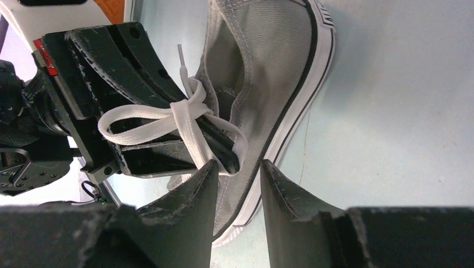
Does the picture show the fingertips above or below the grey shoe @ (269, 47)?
In the picture, the fingertips are below the grey shoe @ (269, 47).
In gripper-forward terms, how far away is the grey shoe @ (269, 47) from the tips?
Still 41 millimeters.
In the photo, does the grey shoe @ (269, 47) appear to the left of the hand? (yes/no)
no
